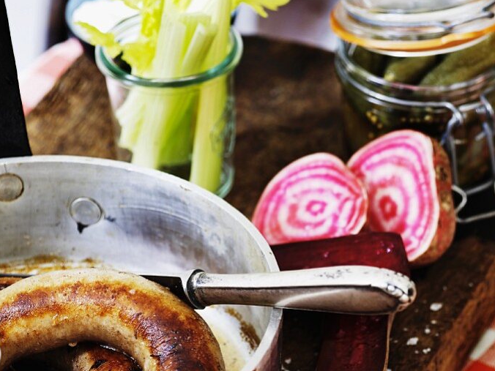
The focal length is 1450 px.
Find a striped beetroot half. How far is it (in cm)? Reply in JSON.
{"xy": [408, 192], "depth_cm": 70.4}
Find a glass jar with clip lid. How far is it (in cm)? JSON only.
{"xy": [430, 66], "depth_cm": 72.9}
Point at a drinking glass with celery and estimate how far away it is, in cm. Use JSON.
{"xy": [198, 15], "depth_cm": 69.7}
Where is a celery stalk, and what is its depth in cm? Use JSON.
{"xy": [213, 102], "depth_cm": 72.9}
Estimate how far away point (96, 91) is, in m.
0.837
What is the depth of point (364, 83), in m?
0.741
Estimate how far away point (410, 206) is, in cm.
70.3
